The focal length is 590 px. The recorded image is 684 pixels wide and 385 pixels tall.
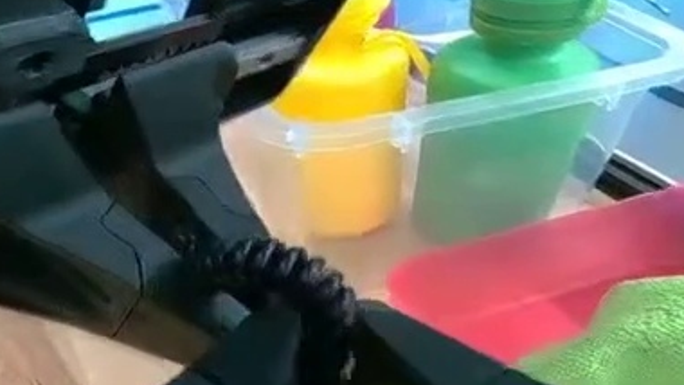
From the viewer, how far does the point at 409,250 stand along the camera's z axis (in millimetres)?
331

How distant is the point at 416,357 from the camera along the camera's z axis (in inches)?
3.16

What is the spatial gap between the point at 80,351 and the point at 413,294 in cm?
17.6

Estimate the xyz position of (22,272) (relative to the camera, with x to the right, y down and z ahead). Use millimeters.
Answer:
(-61, 15, 106)

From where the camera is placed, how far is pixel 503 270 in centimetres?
30.9

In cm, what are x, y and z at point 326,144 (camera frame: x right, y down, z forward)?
(-0.7, -1.9, 25.1)

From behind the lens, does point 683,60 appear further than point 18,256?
Yes

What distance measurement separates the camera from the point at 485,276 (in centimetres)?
30.5

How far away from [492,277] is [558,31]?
0.388 feet

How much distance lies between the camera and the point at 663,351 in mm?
210

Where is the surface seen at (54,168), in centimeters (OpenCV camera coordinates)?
(-5.4, -0.5, 10.6)

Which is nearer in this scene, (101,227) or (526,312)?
(101,227)

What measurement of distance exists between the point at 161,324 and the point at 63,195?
0.030m

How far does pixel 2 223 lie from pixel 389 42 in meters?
0.258

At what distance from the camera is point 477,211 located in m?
0.320

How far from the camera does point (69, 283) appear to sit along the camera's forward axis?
0.105 m

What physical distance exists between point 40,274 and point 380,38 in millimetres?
255

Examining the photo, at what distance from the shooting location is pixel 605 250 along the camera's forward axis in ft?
1.071

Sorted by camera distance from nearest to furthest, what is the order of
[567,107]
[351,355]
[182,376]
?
1. [182,376]
2. [351,355]
3. [567,107]

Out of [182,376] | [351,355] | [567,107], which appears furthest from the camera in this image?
[567,107]

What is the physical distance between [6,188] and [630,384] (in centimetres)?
20.3

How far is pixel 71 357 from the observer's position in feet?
0.975
